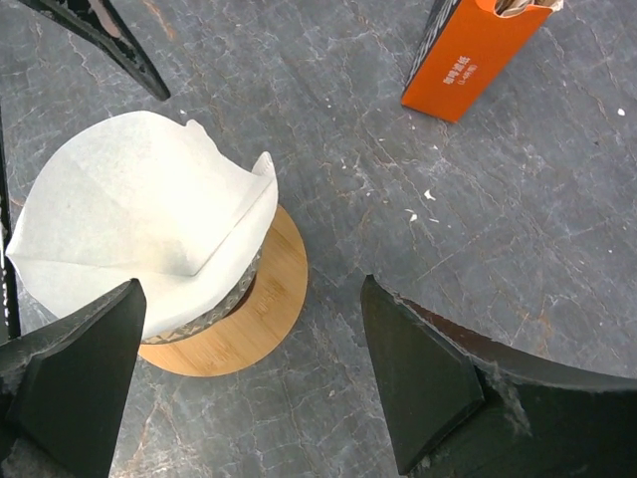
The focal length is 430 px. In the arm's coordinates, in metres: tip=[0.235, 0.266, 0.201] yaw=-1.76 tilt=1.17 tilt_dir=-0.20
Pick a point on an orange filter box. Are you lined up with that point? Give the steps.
Orange filter box: at (474, 39)
Spot straight below the gripper: (249, 319)
Error right in the picture: about 0.151 m
Error up in the picture: about 0.188 m
Picture right, in the arm's axes = (cos(yaw), sin(yaw)) = (cos(-1.76), sin(-1.76)) = (-0.188, -0.982)
Picture up, in the arm's axes = (-sin(yaw), cos(yaw)) = (0.982, -0.188)
Move = error right * picture right + error up * picture up = 0.151 * (-0.188, -0.982) + 0.188 * (0.982, -0.188) = (0.156, -0.184) m
Goal = tip + move = (0.235, 0.266) + (0.156, -0.184) = (0.391, 0.082) m
Length of the move = sqrt(0.156^2 + (-0.184)^2) = 0.241 m
Lined up (within 0.02 m)? 0.241 >= 0.02, so no
